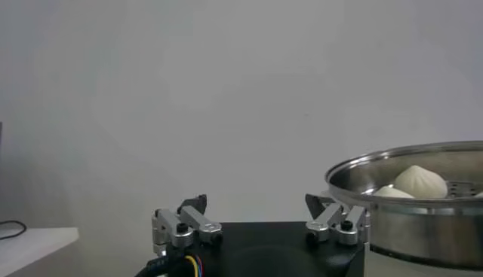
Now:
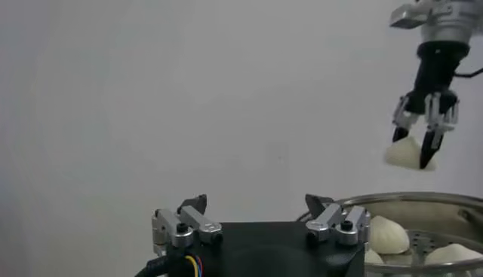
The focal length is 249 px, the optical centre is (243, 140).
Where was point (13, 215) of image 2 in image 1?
[57, 173]
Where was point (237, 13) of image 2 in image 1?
out of view
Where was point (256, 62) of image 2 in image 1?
[284, 14]
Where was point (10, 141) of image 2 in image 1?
[46, 104]
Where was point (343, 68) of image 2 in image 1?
[377, 16]
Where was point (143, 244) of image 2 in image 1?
[175, 199]
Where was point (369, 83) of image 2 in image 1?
[406, 33]
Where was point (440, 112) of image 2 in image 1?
out of view
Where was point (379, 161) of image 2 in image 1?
[413, 116]
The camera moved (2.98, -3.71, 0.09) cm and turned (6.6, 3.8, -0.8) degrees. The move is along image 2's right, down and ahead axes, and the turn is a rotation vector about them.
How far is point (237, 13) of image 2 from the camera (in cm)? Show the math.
Match in image 1: out of view, so can't triangulate
Depth by eye: about 66.8 cm
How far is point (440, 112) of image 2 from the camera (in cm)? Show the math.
Match in image 1: out of view, so can't triangulate
Depth by eye: about 36.8 cm
